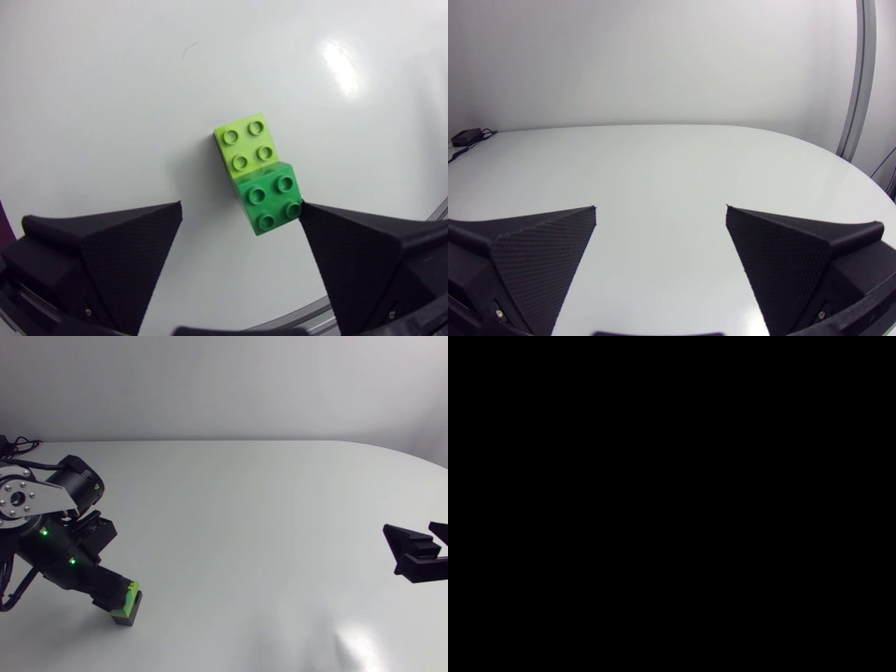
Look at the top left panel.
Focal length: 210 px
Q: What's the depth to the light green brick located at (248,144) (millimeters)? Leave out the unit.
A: 123
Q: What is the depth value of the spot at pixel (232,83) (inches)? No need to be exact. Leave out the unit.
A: 7
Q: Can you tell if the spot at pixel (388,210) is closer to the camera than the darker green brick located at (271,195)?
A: No
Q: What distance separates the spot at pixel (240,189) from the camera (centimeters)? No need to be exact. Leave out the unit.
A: 11
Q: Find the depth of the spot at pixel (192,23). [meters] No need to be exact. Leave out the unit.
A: 0.17
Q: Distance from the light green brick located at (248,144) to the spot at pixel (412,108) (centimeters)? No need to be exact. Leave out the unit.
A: 23
